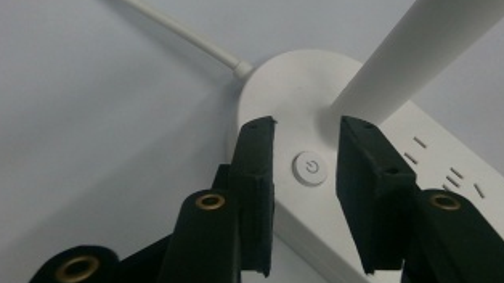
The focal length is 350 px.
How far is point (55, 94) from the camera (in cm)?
16.7
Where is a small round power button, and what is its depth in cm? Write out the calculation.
Position in the image: (308, 169)
Edges: (292, 168), (326, 168)
Apparent span = 326 - 292 = 34 px
Actual span: about 1.6 cm
Distance from the camera = focal length * actual span / apparent span = 350 * 1.6 / 34 = 16.5 cm
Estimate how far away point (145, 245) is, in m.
0.148
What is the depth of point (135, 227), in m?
0.151
